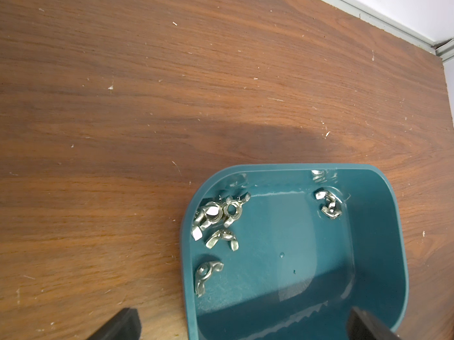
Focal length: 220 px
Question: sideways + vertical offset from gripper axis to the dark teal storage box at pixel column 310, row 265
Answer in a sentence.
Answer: It's 8.4 centimetres right and 10.6 centimetres down.

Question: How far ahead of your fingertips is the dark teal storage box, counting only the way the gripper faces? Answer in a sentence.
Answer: I'd say 13.4 centimetres.

